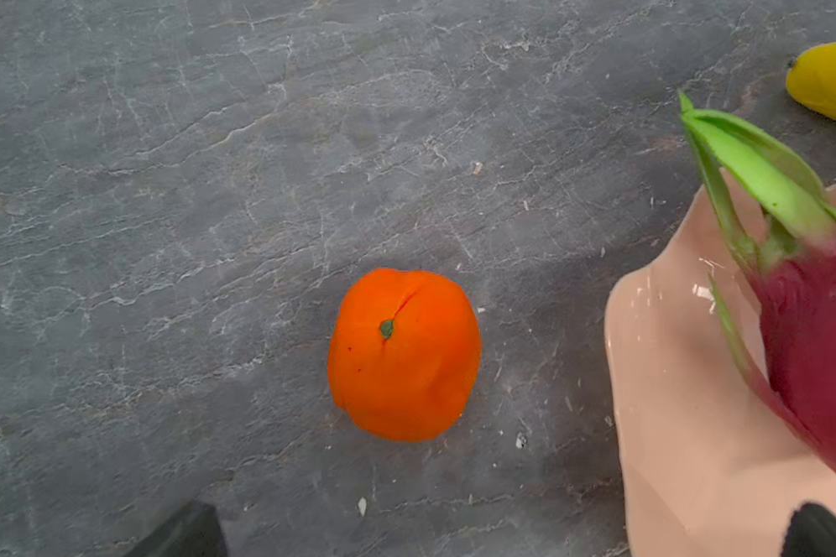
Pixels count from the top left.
the orange fruit seen at (407, 341) how wide
(1) 1.1 in
(2) 1.7 in
(3) 3.8 in
(4) 2.5 in
(4)
Work out how far the orange fruit seen at (407, 341) is from the camera's viewpoint.
(1) 44.8 in
(2) 20.4 in
(3) 9.3 in
(3)
